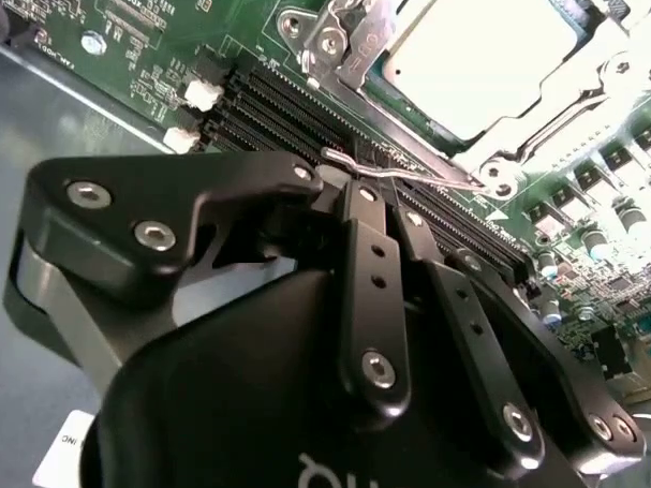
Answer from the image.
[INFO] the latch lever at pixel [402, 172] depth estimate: 0.153 m
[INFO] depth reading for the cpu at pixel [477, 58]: 0.123 m
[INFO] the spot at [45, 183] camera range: 0.070 m
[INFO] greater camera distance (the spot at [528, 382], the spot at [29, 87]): the spot at [29, 87]
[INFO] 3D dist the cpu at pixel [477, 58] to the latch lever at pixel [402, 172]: 0.045 m
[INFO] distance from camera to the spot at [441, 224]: 0.173 m
